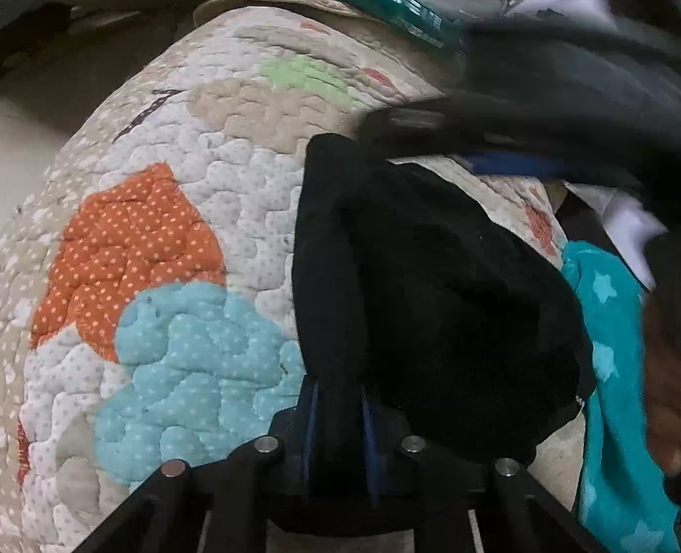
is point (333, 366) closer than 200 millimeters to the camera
Yes
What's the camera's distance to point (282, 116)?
Around 191 millimeters
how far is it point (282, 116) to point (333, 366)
Around 171 millimeters
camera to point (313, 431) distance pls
Around 81 millimeters
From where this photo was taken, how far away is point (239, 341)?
Around 117 millimeters
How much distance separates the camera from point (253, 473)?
Around 60 millimeters
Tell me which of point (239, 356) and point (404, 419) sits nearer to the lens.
Point (404, 419)
